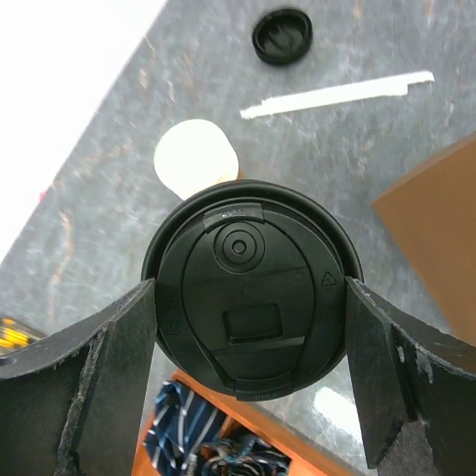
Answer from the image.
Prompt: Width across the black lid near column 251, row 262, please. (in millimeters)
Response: 78 mm

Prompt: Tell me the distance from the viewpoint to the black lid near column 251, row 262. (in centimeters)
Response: 14.4 cm

